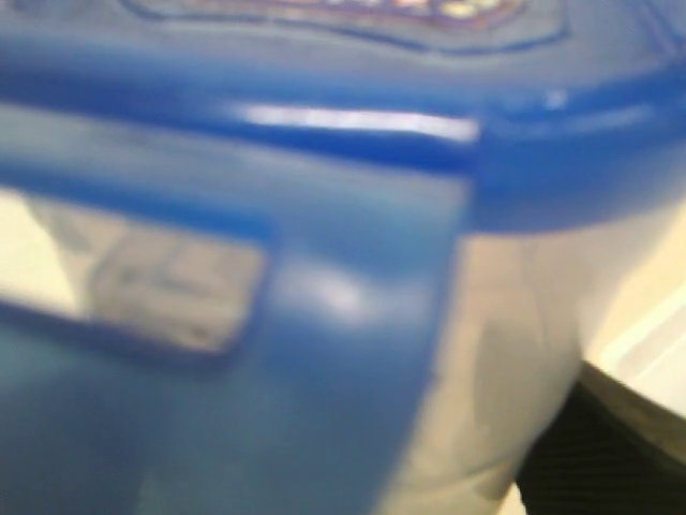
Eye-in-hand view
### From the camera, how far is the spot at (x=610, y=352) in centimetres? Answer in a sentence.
The camera's distance to the spot at (x=610, y=352) comes out to 22.6 cm.

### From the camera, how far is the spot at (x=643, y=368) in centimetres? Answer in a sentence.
The camera's distance to the spot at (x=643, y=368) comes out to 22.0 cm.

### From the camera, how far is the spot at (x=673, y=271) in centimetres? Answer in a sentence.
The camera's distance to the spot at (x=673, y=271) comes out to 27.4 cm.

